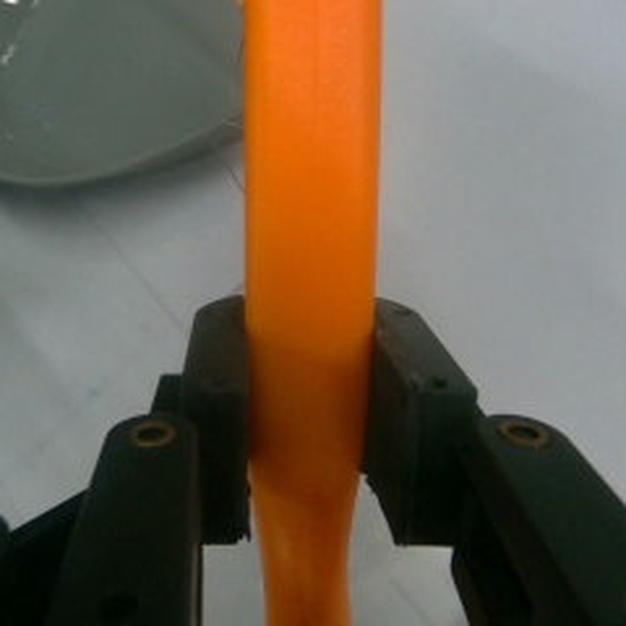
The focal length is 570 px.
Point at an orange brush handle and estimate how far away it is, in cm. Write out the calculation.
Position in the image: (311, 37)
Edges: (246, 312), (371, 312)
Span in the image = 371 - 246 = 125 px
Actual span: about 2.0 cm
Distance from the camera = focal length * actual span / span in the image = 570 * 2.0 / 125 = 9.1 cm
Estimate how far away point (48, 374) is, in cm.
22.4
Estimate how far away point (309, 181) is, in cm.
8.7
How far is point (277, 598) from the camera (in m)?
0.109
